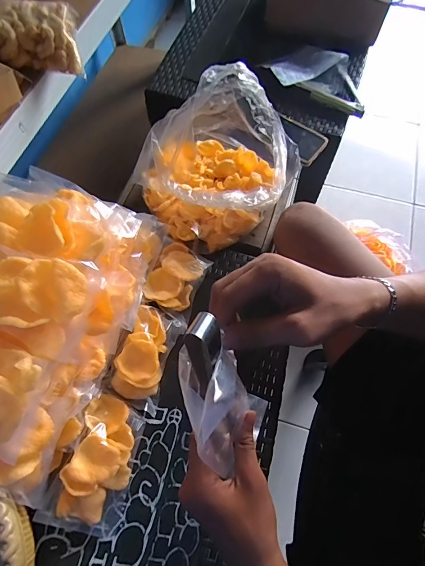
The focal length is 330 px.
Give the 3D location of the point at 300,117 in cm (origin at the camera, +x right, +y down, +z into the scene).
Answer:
(17.6, -33.4, 67.4)

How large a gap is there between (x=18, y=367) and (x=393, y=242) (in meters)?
0.920

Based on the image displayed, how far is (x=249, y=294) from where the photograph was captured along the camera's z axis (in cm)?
25.2

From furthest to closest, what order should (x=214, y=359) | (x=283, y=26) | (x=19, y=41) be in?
(x=283, y=26)
(x=19, y=41)
(x=214, y=359)

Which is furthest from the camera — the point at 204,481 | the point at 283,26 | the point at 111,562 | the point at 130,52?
the point at 130,52

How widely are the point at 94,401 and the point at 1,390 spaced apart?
0.170 metres

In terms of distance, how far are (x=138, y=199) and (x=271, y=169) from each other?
0.240m

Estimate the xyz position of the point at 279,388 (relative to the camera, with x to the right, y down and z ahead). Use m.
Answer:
(0.095, 0.148, 0.472)

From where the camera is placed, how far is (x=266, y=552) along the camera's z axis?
0.267 m

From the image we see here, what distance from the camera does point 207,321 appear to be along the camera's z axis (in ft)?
0.738

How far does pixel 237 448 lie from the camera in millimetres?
307

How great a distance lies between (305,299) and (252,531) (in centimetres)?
19.3

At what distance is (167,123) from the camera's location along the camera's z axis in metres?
0.479

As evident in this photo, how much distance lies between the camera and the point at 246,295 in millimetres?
252

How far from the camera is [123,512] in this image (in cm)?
41.0

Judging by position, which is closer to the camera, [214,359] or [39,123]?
[214,359]

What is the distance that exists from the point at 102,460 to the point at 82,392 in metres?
0.089

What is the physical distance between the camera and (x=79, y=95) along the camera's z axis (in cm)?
110.0

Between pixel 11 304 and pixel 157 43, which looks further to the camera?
pixel 157 43

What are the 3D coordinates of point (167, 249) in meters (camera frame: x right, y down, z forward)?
(-0.071, -0.054, 0.529)

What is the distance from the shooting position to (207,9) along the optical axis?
0.828m

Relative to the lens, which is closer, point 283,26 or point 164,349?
point 164,349

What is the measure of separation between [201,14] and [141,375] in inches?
34.25
